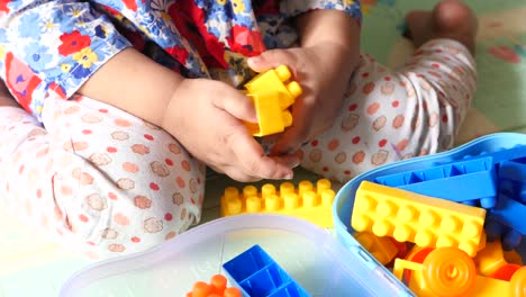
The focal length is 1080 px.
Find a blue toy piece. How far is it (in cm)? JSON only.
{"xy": [451, 181], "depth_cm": 78.5}
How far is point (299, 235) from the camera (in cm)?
83.2
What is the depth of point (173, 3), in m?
0.93
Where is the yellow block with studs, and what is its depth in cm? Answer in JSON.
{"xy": [283, 200], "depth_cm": 89.5}
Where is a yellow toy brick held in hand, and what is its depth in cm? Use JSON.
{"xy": [272, 100], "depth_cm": 80.2}
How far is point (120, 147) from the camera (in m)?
0.84
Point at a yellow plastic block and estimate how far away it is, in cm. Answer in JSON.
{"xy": [417, 218], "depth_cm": 77.8}
